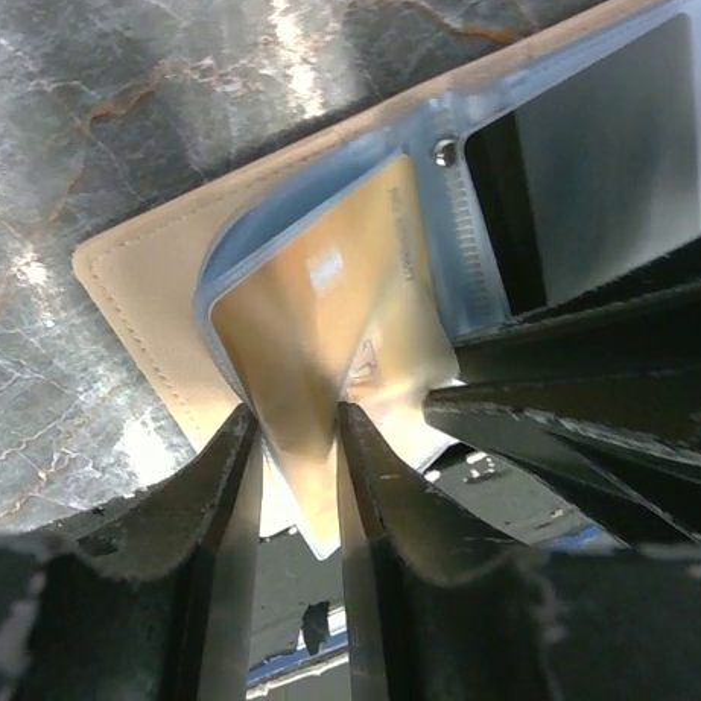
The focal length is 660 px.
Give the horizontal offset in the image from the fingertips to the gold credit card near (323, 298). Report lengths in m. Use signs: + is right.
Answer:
0.005
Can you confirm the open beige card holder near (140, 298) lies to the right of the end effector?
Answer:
No.
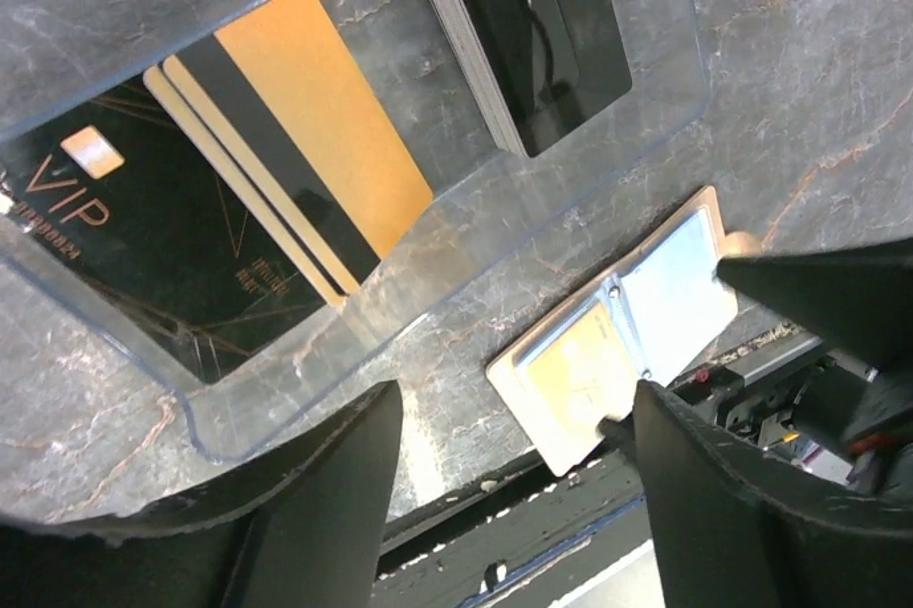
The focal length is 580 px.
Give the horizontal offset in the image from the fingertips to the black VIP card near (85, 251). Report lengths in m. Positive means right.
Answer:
-0.116
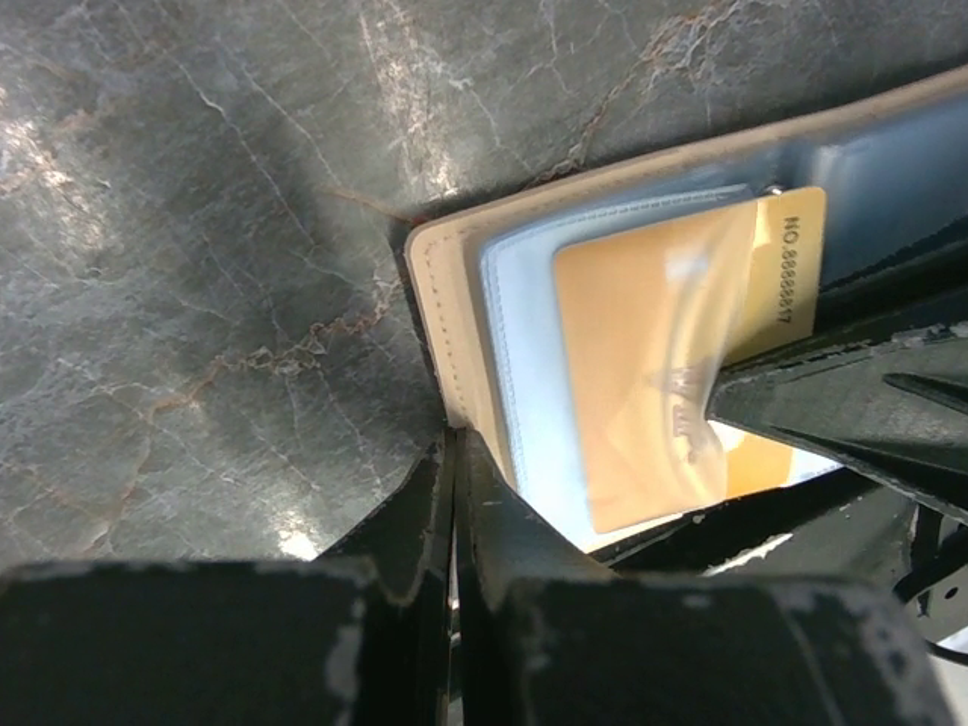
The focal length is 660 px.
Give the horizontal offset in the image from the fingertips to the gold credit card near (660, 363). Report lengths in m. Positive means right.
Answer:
0.045
